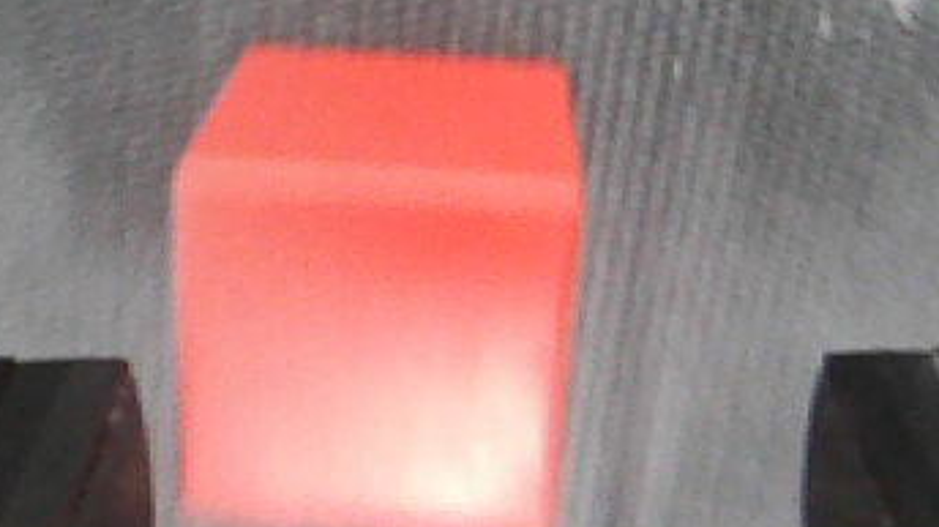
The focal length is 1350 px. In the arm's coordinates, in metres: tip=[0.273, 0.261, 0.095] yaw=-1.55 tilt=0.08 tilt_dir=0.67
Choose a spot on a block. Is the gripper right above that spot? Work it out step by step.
Block: pixel (375, 301)
Going straight down, the gripper lands at: (461, 415)
Gap right in the picture ≈ -0.007 m
Gap up in the picture ≈ 0.016 m
Picture right, in the arm's axes = (cos(yaw), sin(yaw)) = (cos(-1.55), sin(-1.55)) = (0.021, -1.000)
Picture up, in the arm's axes = (-sin(yaw), cos(yaw)) = (1.000, 0.021)
Move = gap right × picture right + gap up × picture up = -0.007 × (0.021, -1.000) + 0.016 × (1.000, 0.021) = (0.016, 0.007) m
New position = tip + move = (0.273, 0.261) + (0.016, 0.007) = (0.289, 0.268) m
Length of the move = √(0.016² + 0.007²) = 0.017 m
Lined up (within 0.02 m)? 0.017 < 0.02, so yes
